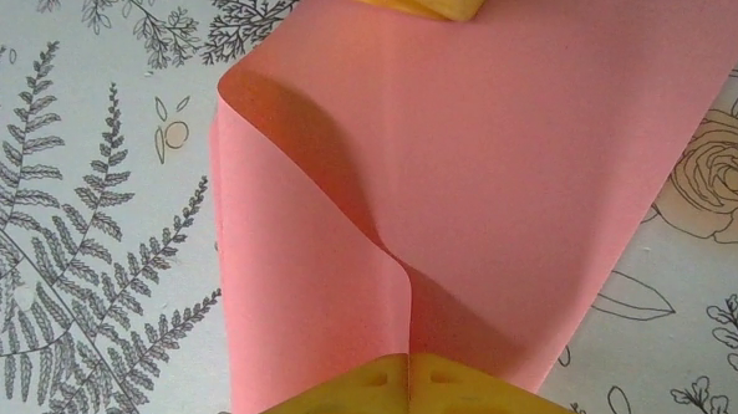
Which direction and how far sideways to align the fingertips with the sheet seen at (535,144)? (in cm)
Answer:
Right 2.7 cm
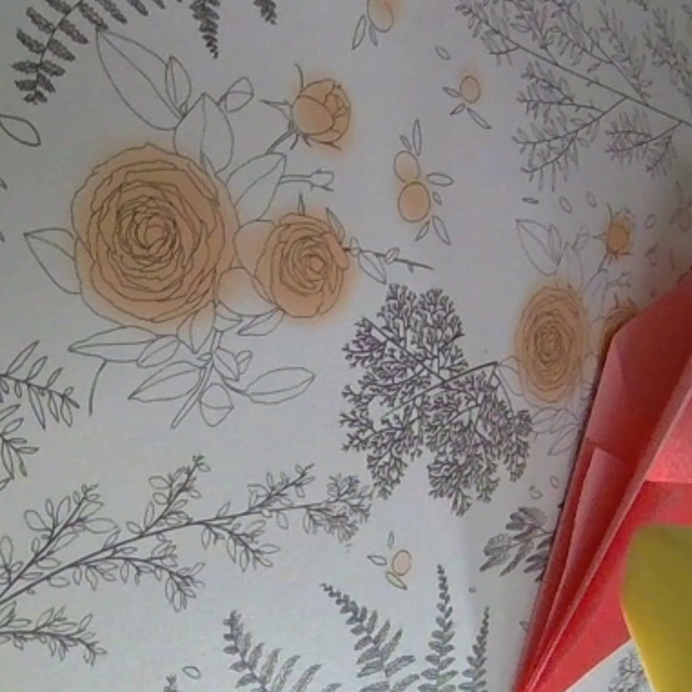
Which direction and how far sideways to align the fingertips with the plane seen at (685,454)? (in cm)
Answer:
Right 15.8 cm
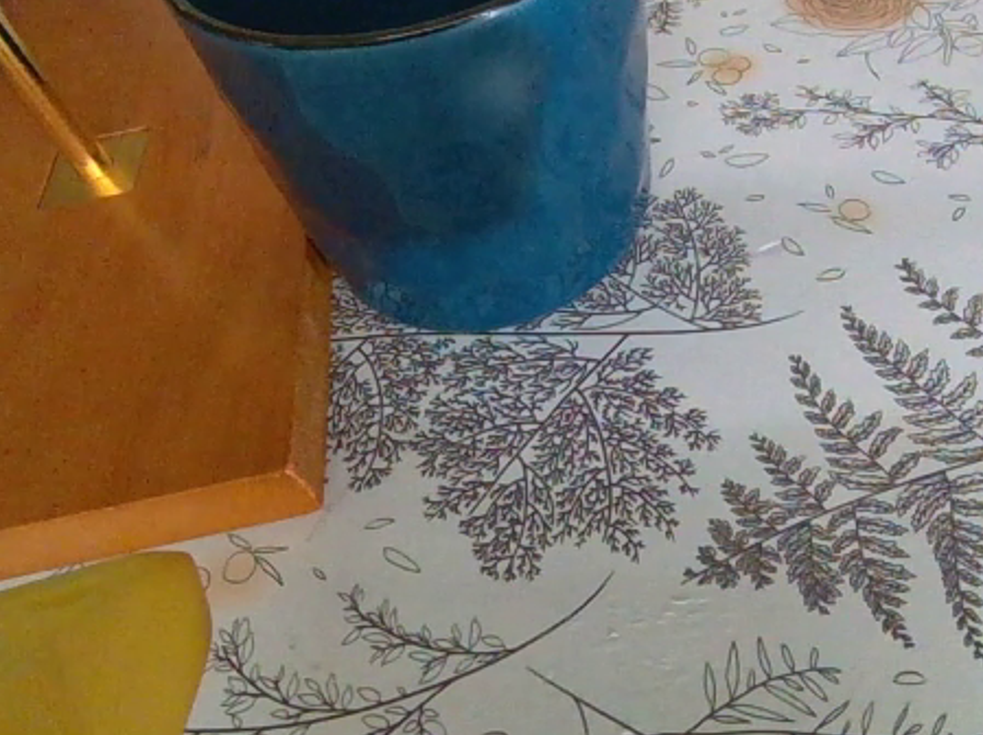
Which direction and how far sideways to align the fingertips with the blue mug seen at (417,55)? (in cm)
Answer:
Left 3.3 cm
